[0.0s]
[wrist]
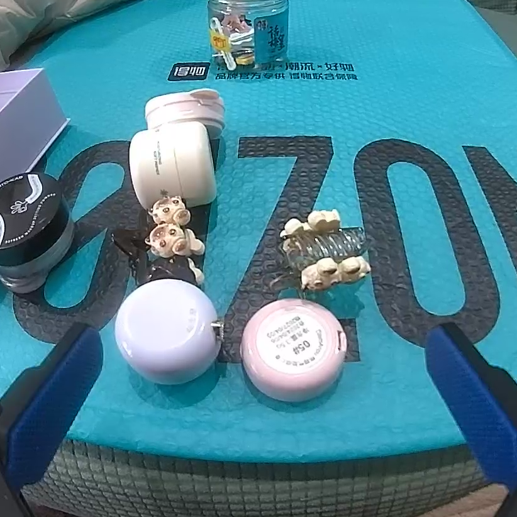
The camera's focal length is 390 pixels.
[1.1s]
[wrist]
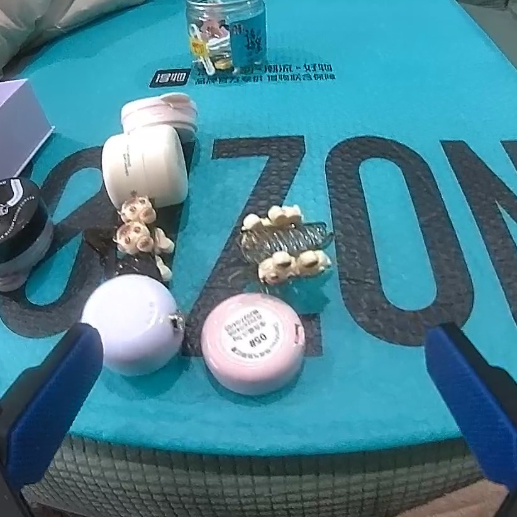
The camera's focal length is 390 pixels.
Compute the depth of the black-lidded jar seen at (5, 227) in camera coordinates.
approx. 19.7 centimeters
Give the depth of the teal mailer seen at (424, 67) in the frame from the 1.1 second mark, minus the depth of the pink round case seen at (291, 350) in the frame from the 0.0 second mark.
20.0 centimeters
